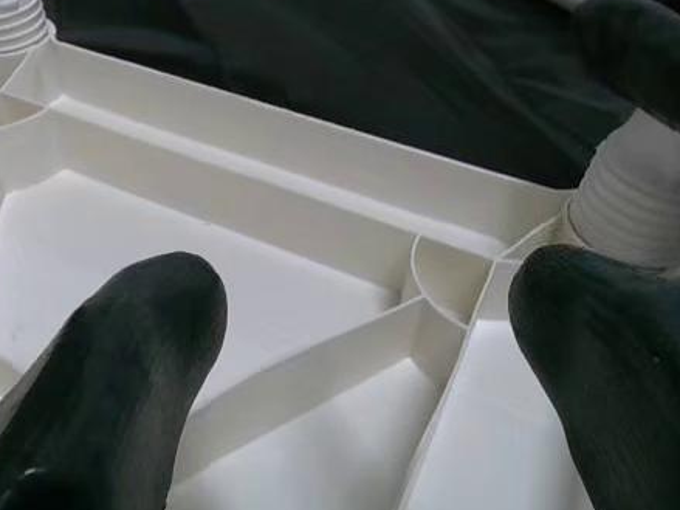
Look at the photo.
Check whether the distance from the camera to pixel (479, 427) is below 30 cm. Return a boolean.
True

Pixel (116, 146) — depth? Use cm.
Around 29.1 cm.

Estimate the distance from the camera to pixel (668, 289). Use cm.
Around 7.6 cm.

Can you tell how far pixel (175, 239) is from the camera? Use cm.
Around 28.5 cm.

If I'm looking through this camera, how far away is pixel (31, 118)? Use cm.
Around 29.2 cm.

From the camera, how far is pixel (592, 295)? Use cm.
Around 8.0 cm.

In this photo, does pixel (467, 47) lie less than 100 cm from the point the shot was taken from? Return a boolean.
True

